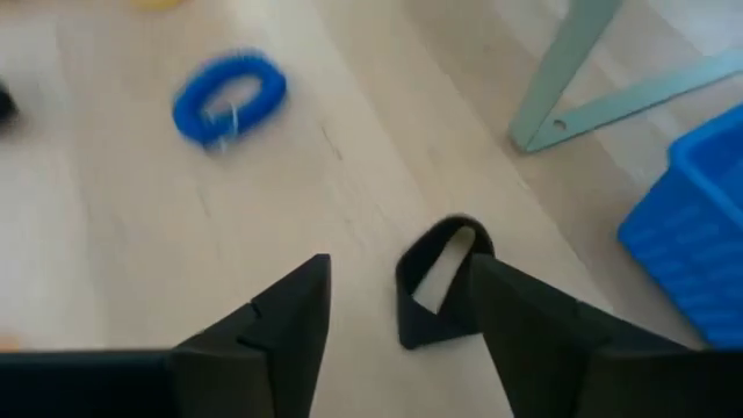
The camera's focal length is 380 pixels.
hey, is the gripper to the right of the blue plastic basket seen at (697, 226) right now?

no

Which way along the image's horizontal axis does the clip seen at (439, 285) need to go to meet the blue plastic basket seen at (697, 226)? Reply with left or right.

right

